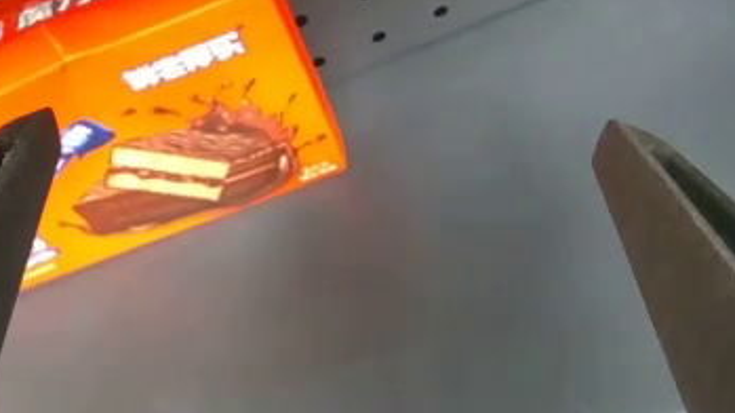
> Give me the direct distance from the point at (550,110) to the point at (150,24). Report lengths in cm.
15 centimetres
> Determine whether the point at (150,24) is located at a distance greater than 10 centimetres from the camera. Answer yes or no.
yes
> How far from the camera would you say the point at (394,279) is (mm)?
237 millimetres
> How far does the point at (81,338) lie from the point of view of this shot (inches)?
10 inches
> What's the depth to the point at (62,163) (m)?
0.20 metres
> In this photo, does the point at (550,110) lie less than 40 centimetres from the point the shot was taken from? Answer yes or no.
yes
